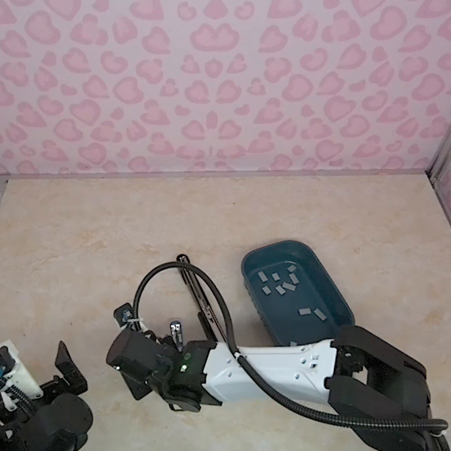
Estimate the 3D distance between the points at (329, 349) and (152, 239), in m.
0.642
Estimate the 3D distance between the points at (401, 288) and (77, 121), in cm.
83.9
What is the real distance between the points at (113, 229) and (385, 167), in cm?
74.1
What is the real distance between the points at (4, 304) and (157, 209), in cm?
41.2
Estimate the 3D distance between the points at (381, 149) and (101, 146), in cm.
72.8
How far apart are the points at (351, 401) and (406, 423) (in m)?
0.072
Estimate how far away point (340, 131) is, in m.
1.170
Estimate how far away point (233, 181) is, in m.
1.222
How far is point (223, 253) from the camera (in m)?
1.080
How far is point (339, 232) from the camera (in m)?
1.114
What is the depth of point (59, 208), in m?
1.187
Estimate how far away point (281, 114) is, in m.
1.133
